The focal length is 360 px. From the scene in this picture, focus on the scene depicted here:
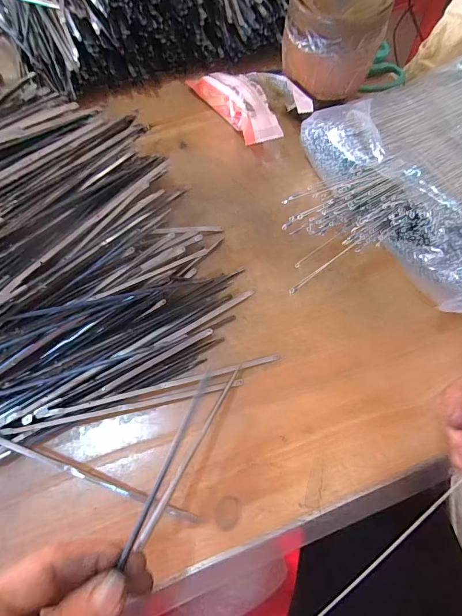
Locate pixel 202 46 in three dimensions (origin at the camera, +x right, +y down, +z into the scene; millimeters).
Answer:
(-30, -278, 384)

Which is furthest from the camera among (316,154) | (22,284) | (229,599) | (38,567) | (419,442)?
(229,599)

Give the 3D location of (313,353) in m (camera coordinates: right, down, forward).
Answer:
(0.067, 0.038, 0.295)

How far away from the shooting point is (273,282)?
31.4 cm

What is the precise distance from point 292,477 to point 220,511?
2.22 inches

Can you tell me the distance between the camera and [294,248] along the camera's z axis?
1.068 feet

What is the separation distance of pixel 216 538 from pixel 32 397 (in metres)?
0.161

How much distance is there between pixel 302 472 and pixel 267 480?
27 mm

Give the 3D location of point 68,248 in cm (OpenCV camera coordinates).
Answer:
(-11.8, -4.3, 26.1)

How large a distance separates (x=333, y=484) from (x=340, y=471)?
0.011m

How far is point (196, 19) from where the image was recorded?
0.369 m

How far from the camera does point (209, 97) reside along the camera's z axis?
0.381 metres

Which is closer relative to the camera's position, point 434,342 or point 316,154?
point 434,342

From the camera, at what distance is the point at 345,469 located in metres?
0.264

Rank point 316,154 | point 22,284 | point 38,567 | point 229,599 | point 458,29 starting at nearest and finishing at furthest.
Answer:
point 38,567 → point 22,284 → point 316,154 → point 458,29 → point 229,599

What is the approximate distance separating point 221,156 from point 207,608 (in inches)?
32.96

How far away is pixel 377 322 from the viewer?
0.307 m

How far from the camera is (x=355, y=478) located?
26.1cm

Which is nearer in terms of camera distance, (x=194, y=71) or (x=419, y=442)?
(x=419, y=442)

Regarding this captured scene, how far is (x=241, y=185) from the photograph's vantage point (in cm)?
35.8

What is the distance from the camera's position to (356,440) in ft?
0.892

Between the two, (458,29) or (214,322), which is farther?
(458,29)
